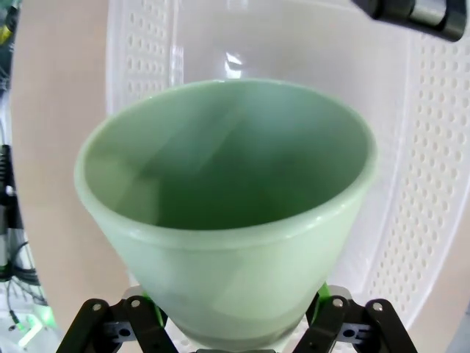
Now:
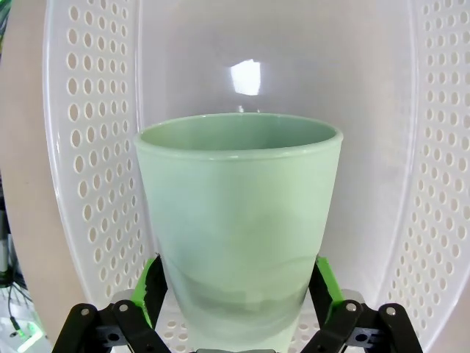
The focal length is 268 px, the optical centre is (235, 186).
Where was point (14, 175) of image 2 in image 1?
[29, 171]
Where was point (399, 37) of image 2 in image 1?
[396, 54]
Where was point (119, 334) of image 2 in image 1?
on the gripper
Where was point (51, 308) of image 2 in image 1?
[66, 300]
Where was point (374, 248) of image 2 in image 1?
[367, 234]
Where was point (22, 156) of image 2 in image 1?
[38, 152]
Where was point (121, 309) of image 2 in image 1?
on the gripper
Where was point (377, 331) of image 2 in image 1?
on the gripper
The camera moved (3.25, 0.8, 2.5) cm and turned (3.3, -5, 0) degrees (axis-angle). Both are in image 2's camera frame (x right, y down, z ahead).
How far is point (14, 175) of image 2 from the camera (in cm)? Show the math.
In image 1: (29, 171)
Lens distortion: too large to triangulate
Depth ~ 19.3 cm
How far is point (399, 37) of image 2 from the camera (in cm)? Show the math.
In image 1: (396, 54)
Lens distortion: too large to triangulate
Depth ~ 15.5 cm
